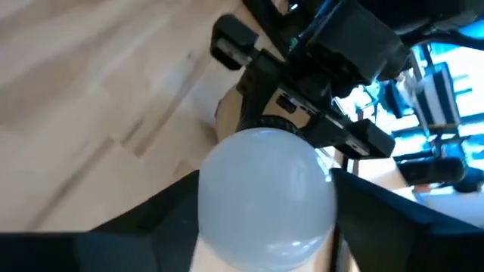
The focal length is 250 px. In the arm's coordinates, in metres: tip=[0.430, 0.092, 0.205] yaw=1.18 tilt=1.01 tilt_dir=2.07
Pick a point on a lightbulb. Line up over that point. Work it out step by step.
Lightbulb: at (266, 198)
Where the gripper would land: (270, 178)
Offset right in the picture ≈ -0.020 m
Offset up in the picture ≈ -0.012 m
Picture right, in the arm's axes = (cos(yaw), sin(yaw)) = (cos(1.18), sin(1.18)) = (0.381, 0.925)
Picture up, in the arm's axes = (-sin(yaw), cos(yaw)) = (-0.925, 0.381)
Move = offset right × picture right + offset up × picture up = -0.020 × (0.381, 0.925) + (-0.012) × (-0.925, 0.381) = (0.003, -0.023) m
Target = tip + move = (0.430, 0.092) + (0.003, -0.023) = (0.433, 0.069) m
Length of the move = √(0.003² + (-0.023)²) = 0.023 m
Lined up already (within 0.02 m)? 0.023 ≥ 0.02, so no
